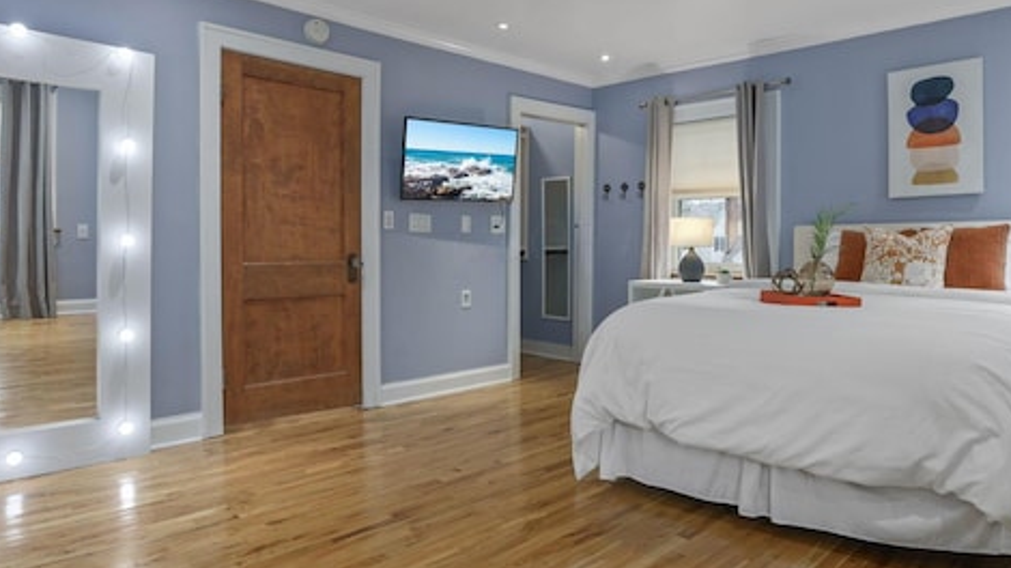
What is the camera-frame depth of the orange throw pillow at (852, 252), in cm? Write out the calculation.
Edge pixels: (855, 229), (847, 281)
True size parallel to the image plane ≈ 32.3 cm
Apparent size = √((855 − 847)² + (281 − 229)²) = 53 px
Focal length ≈ 660 px
Distance = focal length × true size / apparent size = 660 × 32.3 / 53 = 402.2 cm
